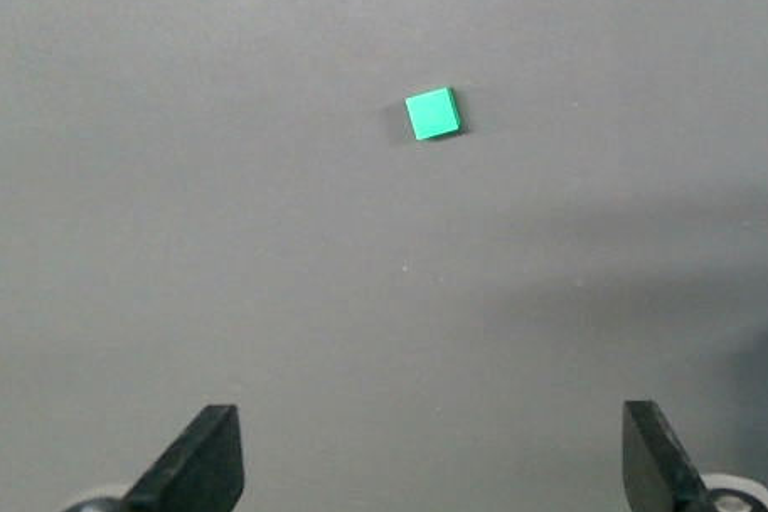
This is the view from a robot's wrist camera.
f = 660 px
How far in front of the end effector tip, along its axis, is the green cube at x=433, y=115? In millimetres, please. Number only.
381
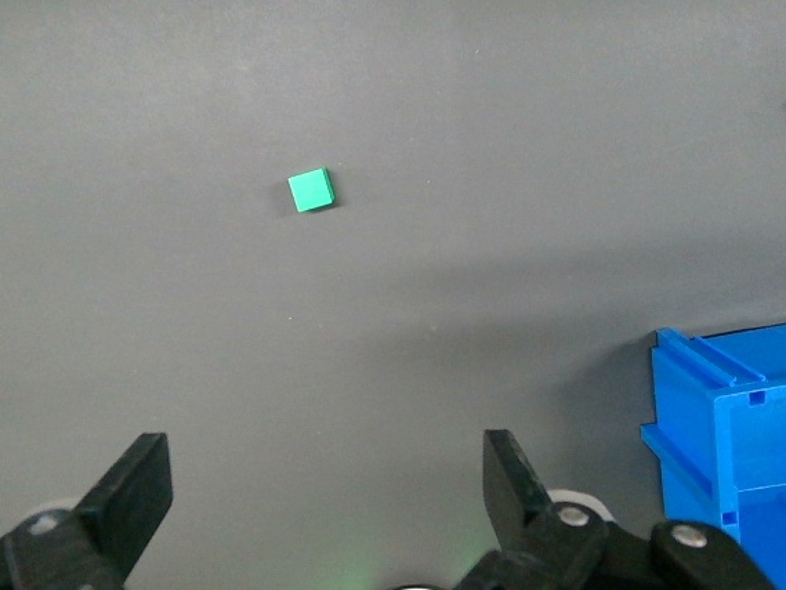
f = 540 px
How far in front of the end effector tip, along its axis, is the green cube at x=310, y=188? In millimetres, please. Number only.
378
